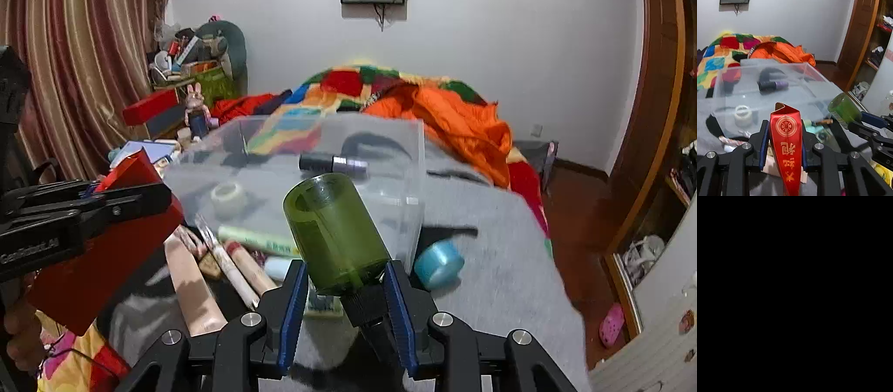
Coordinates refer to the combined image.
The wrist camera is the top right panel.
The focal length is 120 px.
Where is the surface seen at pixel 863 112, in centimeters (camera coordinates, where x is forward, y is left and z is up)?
(19.0, -12.4, -2.8)

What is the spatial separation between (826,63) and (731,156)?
8.795 ft

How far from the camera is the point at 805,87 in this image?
37.7cm

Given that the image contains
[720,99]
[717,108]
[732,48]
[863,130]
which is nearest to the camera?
[863,130]

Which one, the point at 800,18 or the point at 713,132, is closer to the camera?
the point at 713,132

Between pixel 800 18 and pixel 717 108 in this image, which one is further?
pixel 800 18

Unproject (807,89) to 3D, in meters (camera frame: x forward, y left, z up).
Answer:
(0.371, -0.039, 0.026)

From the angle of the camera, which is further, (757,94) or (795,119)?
(757,94)

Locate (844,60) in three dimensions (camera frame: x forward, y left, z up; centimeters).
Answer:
(226.1, -105.7, 75.7)

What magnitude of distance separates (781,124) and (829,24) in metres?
2.359

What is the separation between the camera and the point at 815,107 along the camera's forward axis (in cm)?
24.5

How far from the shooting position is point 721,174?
58mm

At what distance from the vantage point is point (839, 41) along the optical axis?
7.345 ft

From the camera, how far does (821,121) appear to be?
0.845 ft

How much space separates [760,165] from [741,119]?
0.426ft

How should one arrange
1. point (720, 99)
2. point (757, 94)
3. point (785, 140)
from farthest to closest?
point (757, 94) → point (720, 99) → point (785, 140)

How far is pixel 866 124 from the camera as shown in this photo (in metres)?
0.302

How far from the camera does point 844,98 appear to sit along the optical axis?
0.574ft

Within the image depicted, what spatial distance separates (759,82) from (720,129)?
0.166 m

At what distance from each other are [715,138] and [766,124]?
0.502ft

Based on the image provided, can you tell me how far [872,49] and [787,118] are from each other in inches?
64.70

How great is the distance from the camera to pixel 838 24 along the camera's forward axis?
1.941 metres

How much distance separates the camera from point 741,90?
312mm
